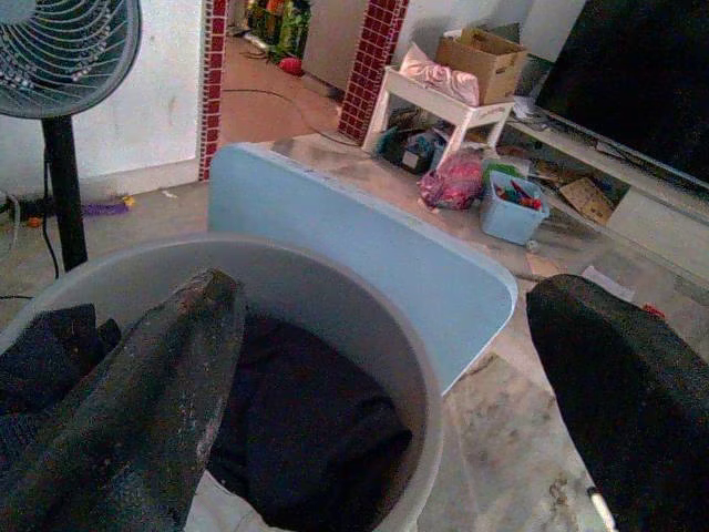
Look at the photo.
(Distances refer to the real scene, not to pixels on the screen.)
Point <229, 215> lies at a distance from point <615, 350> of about 49.1 cm.
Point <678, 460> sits 6.1 cm from the camera.
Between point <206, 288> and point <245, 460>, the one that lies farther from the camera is point <245, 460>.
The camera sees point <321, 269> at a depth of 44.9 cm.
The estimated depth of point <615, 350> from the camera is 7.3 cm.
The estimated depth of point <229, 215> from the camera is 52.3 cm.
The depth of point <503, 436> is 106.1 cm.
